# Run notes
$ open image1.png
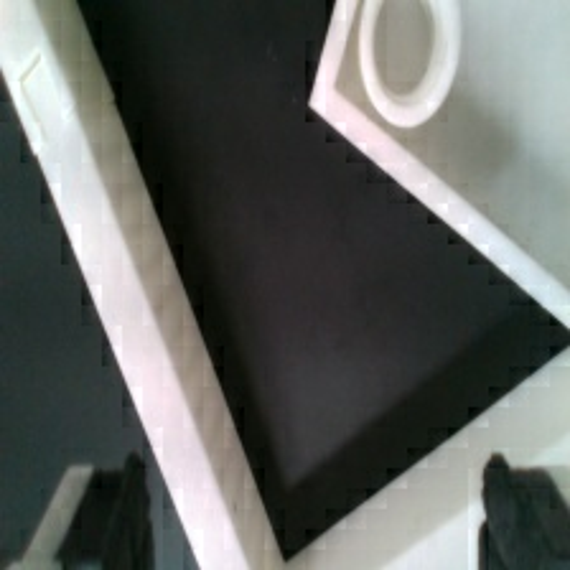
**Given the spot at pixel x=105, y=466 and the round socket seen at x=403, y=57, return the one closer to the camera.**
The round socket seen at x=403, y=57

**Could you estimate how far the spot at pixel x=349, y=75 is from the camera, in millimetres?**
Approximately 162 mm

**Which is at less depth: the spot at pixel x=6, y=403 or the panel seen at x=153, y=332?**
The panel seen at x=153, y=332

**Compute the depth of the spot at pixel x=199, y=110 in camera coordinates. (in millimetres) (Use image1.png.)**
Approximately 175 mm

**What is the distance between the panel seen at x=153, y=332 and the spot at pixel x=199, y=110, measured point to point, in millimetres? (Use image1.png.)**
Approximately 57 mm

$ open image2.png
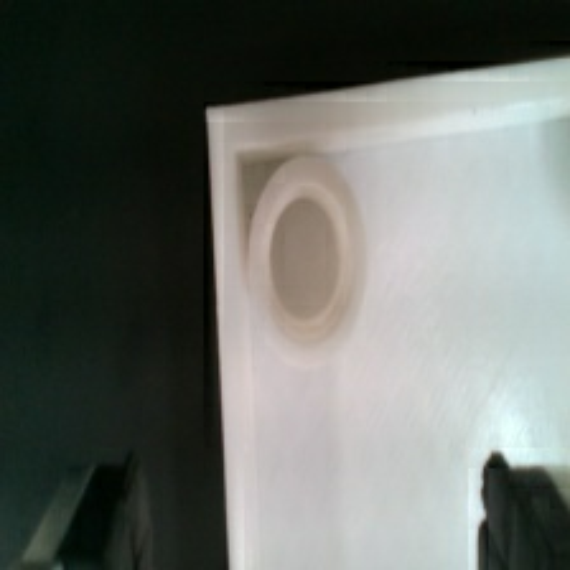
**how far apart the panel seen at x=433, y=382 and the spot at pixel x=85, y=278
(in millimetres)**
Approximately 121 mm

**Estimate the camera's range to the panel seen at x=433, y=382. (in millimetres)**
Approximately 139 mm

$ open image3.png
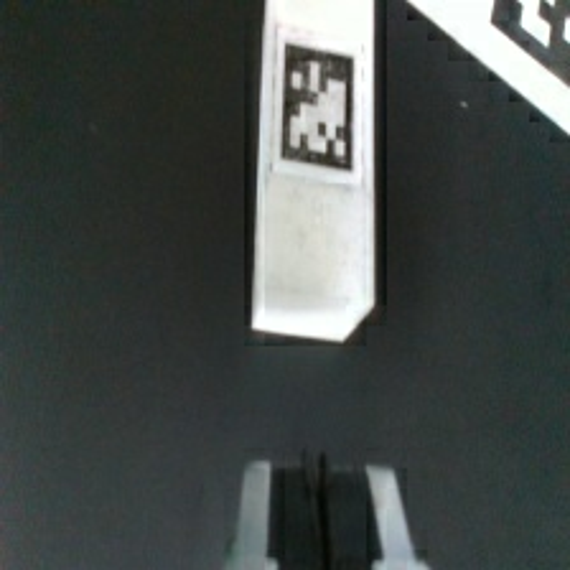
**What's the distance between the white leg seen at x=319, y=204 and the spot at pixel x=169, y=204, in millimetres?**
Approximately 53 mm

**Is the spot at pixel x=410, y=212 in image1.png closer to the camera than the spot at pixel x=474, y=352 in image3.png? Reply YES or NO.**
NO

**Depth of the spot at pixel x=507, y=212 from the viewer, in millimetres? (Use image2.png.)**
Approximately 137 mm

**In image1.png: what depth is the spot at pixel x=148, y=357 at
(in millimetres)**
Approximately 167 mm

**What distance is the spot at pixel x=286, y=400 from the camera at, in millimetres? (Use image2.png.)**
Approximately 138 mm

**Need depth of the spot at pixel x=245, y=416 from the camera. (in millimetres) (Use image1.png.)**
Approximately 196 mm

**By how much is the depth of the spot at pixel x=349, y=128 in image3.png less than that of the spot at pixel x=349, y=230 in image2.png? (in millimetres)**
23 mm

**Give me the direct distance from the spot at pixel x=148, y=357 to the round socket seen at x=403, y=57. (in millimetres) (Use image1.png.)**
Approximately 125 mm

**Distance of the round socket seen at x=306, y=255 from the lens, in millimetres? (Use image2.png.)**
Approximately 134 mm

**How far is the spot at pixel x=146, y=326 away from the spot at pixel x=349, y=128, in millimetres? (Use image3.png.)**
Approximately 70 mm

